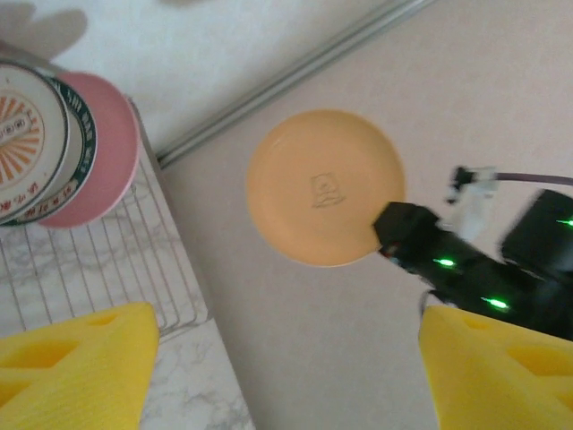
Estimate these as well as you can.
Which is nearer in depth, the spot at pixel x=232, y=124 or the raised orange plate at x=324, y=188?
raised orange plate at x=324, y=188
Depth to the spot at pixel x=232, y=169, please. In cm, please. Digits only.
78.4
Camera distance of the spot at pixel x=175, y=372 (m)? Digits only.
0.573
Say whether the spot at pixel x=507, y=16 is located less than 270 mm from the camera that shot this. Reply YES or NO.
NO.
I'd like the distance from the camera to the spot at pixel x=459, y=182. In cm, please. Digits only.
35.5
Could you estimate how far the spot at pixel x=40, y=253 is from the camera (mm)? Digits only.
461
